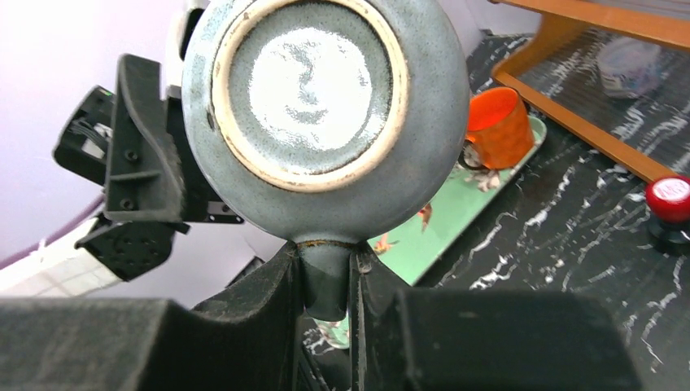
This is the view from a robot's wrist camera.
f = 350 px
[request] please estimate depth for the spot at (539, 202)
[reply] Looks like 45 cm.
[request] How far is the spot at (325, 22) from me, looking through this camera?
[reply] Estimated at 9 cm.
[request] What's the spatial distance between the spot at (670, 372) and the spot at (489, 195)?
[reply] 27 cm
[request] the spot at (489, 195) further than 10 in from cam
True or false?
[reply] true
